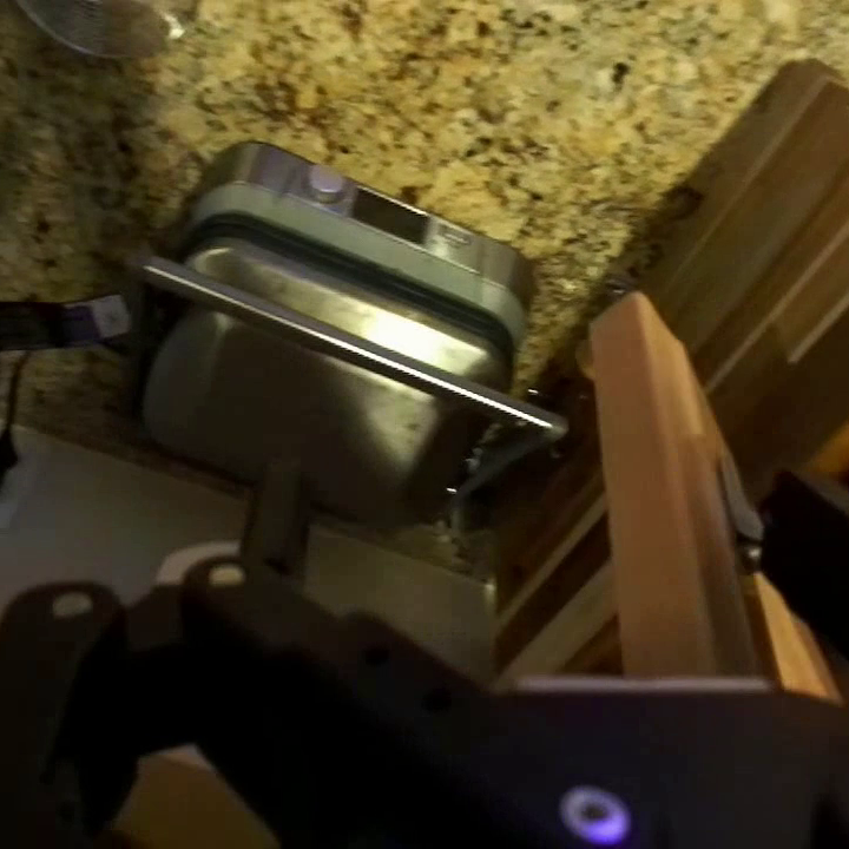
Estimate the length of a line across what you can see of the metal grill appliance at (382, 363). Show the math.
Real span ≈ 31.8 cm
Opposite edges: (145, 266), (560, 436)
Apparent span = sqrt((560 - 145)^2 + (436 - 266)^2) = 448 px
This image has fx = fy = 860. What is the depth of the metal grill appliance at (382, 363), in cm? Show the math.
Depth = focal length * real span / apparent span = 860 * 31.8 / 448 = 61.0 cm
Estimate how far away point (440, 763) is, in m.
0.076
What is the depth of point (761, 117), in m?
0.658
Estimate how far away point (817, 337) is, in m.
0.494
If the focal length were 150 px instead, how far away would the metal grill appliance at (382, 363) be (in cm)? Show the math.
Depth = focal length * real span / apparent span = 150 * 31.8 / 448 = 10.6 cm
